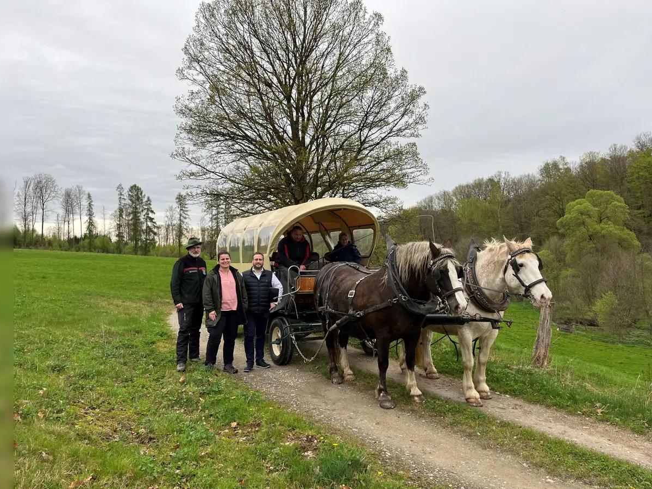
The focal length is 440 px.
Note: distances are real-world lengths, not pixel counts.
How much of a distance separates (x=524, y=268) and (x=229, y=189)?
1236cm

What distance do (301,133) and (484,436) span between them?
13595 mm

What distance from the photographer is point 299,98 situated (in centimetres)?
1655

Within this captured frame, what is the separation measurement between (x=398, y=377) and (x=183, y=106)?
13.0 metres

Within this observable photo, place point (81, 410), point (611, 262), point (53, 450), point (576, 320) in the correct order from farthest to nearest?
point (576, 320), point (611, 262), point (81, 410), point (53, 450)

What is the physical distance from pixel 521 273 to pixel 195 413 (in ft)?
14.6

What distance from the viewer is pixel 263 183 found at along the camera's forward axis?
1549cm

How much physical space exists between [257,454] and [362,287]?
8.86ft

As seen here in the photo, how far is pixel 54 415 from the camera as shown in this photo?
15.1 feet

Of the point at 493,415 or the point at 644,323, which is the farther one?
the point at 644,323

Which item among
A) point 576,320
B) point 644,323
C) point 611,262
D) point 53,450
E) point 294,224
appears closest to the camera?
point 53,450

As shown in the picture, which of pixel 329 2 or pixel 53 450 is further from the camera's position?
pixel 329 2

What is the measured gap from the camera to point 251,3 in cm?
1612

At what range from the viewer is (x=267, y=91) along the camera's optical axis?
55.0ft

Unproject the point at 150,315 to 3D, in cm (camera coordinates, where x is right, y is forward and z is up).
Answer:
(-556, 1423, -225)

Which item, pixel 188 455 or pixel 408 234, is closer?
pixel 188 455

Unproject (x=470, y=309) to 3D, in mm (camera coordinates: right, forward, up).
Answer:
(1984, 5976, -894)

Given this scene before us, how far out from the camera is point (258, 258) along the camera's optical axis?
300 inches

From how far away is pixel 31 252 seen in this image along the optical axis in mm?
30246

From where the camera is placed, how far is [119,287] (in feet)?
73.2

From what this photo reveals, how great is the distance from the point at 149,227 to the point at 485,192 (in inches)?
1517

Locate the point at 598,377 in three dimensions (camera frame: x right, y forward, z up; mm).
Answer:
(5435, 8630, -2646)

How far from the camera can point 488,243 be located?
6528 millimetres
